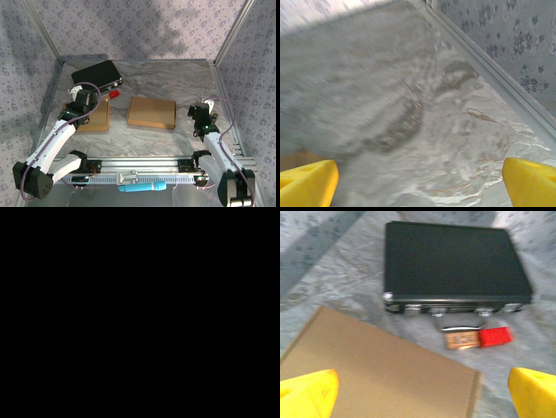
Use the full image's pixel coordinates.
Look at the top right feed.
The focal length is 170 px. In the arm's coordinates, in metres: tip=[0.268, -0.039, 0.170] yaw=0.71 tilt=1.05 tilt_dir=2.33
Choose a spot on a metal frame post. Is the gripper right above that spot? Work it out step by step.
Metal frame post: at (487, 69)
Going straight down, the gripper lands at: (431, 196)
Error right in the picture: about 0.135 m
Error up in the picture: about 0.246 m
Picture right, in the arm's axes = (cos(yaw), sin(yaw)) = (cos(0.71), sin(0.71)) = (0.758, 0.652)
Picture up, in the arm's axes = (-sin(yaw), cos(yaw)) = (-0.652, 0.758)
Move = error right * picture right + error up * picture up = 0.135 * (0.758, 0.652) + 0.246 * (-0.652, 0.758) = (-0.058, 0.274) m
New position = tip + move = (0.268, -0.039) + (-0.058, 0.274) = (0.210, 0.235) m
Length of the move = sqrt((-0.058)^2 + 0.274^2) = 0.280 m
Lined up (within 0.02 m)? 0.280 >= 0.02, so no
